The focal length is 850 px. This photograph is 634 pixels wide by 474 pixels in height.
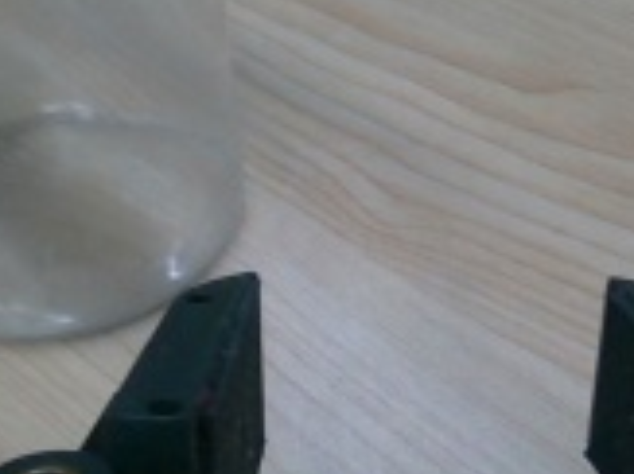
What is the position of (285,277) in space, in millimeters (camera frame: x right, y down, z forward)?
(-6, 9, 175)

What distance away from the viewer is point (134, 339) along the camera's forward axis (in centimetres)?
16.4

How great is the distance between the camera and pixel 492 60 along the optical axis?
22.9cm

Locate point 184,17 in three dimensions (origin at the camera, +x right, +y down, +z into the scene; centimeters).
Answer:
(-2.1, -3.5, 14.2)

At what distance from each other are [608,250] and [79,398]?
11.1 centimetres

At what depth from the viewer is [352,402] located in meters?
0.15

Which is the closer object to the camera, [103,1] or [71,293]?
[103,1]

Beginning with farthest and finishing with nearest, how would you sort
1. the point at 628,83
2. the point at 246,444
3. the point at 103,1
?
the point at 628,83 → the point at 103,1 → the point at 246,444

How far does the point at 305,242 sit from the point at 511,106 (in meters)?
0.07

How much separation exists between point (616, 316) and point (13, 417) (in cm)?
10.8

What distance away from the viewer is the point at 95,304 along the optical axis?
16.3 cm

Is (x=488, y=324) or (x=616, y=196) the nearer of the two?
(x=488, y=324)

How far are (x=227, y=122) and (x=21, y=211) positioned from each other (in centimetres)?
4.4

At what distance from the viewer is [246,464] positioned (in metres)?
0.09

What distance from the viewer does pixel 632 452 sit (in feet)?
0.29

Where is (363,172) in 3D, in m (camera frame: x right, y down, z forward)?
(0.011, -0.014, 0.197)

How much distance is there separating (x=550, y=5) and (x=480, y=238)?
10.1 cm

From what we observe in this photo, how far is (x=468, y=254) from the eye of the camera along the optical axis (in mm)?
178

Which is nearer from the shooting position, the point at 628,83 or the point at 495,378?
the point at 495,378

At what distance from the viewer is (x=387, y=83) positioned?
0.729 ft

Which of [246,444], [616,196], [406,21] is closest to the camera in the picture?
[246,444]

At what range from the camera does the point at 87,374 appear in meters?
0.16

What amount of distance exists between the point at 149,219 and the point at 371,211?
0.172ft
